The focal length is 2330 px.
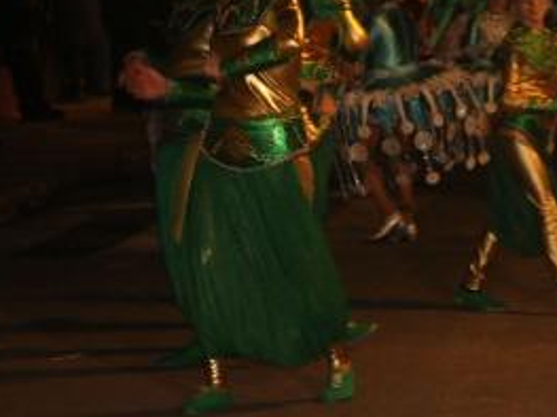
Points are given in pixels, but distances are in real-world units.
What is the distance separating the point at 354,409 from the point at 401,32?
556 centimetres

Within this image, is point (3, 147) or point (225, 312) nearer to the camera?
point (225, 312)

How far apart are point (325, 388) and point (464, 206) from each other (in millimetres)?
7040

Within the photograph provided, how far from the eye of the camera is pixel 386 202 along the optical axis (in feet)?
46.2

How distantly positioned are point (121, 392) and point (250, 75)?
141 centimetres

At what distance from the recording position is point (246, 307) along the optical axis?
8843 millimetres

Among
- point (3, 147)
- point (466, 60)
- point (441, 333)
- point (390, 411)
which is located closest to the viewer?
point (390, 411)

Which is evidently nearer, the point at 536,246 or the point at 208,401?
the point at 208,401

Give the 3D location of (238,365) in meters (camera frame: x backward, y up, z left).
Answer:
(-9.90, -0.66, 0.17)

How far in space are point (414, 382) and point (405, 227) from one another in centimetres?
473

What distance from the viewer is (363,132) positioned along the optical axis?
14.0 metres

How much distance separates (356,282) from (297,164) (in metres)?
3.45

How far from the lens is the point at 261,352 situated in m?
8.85

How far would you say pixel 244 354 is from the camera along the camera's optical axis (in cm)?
885

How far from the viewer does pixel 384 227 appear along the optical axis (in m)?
14.1

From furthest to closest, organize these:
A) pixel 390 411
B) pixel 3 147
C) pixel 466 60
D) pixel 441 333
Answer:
pixel 3 147 → pixel 466 60 → pixel 441 333 → pixel 390 411

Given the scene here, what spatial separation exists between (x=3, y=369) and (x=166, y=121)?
56.5 inches

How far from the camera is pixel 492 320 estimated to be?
11015 mm

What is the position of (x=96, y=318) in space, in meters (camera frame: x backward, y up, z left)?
(-11.38, -0.53, 0.88)

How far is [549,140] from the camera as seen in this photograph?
1138 centimetres

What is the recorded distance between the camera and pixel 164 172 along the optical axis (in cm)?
911

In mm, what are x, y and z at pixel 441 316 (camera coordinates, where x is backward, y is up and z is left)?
(-11181, -518, -782)

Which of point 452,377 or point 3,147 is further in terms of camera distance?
point 3,147
